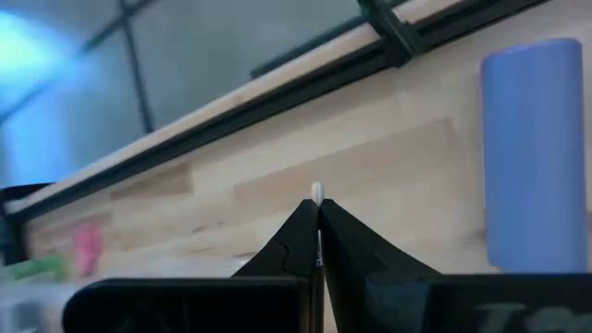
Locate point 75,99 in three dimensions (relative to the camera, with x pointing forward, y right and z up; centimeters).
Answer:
(192.1, -141.0, 41.8)

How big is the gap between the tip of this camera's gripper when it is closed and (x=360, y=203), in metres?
0.159

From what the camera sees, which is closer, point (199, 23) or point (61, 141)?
point (199, 23)

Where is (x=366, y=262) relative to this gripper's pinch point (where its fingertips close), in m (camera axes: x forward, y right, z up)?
(-0.045, 0.005, -0.002)

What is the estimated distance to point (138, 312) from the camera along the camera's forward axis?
0.115 ft

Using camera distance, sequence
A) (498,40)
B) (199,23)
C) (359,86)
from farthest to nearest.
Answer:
1. (199,23)
2. (359,86)
3. (498,40)

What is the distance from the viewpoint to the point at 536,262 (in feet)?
0.553

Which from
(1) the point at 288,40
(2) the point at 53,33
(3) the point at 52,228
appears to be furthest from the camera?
(2) the point at 53,33

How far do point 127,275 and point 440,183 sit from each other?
0.423m

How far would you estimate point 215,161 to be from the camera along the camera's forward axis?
33.5 cm

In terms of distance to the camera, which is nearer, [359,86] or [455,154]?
[455,154]

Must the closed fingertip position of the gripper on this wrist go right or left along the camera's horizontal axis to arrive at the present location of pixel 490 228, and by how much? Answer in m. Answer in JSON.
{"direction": "right", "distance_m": 0.111}

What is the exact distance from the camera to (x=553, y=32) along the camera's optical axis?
195 mm

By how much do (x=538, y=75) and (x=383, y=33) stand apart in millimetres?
101

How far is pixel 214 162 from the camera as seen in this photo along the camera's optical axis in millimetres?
336

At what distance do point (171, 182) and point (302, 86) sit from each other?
0.682ft

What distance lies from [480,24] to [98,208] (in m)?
0.514

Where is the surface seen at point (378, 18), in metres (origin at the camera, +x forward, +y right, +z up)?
(0.214, 0.060, 0.105)

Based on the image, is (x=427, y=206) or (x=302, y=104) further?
(x=302, y=104)

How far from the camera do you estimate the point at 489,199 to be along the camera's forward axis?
0.608ft

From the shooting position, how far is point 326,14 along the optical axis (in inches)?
43.69

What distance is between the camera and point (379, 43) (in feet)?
0.755

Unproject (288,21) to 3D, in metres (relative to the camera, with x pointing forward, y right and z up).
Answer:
(1.185, -0.026, 0.562)

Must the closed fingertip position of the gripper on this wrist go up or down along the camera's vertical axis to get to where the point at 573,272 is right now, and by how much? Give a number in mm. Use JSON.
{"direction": "down", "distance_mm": 41}

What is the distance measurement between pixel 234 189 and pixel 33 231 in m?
0.475

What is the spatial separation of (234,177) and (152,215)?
0.488ft

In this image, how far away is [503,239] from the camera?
0.179m
